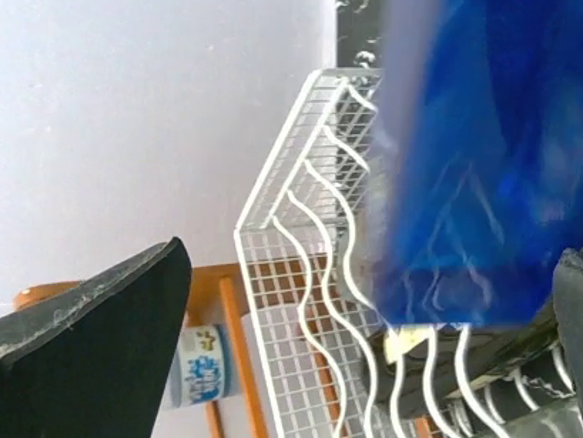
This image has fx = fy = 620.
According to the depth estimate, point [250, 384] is 19.0 inches from the camera.
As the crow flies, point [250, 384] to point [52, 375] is 15.8 inches.
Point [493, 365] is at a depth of 13.9 inches.
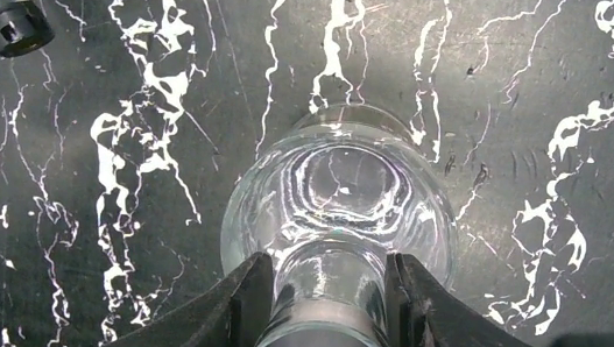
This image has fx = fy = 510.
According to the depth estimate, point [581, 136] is 11.7 inches from the camera.
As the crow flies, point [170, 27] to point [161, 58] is 0.8 inches.
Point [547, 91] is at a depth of 11.6 inches.
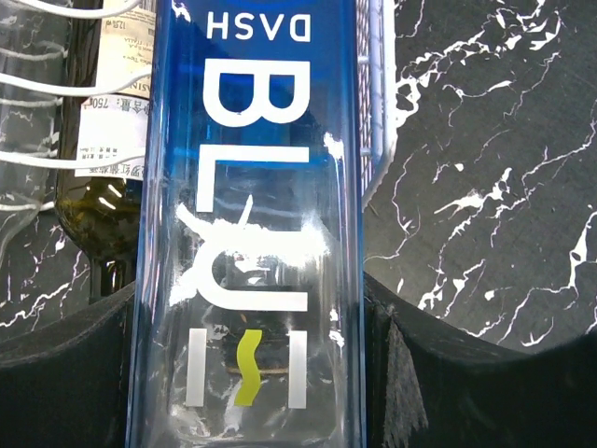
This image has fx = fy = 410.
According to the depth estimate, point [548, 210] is 11.3 inches from the camera.
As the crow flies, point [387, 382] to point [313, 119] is 2.7 inches.
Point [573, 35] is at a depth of 12.4 inches.
